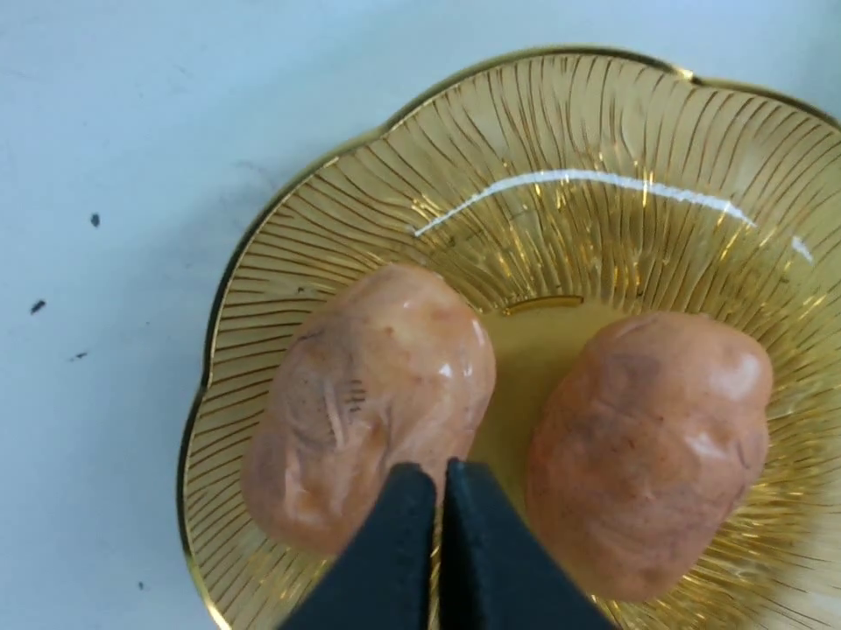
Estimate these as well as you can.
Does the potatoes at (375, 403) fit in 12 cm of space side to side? Yes
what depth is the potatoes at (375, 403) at Roughly 7.9 in
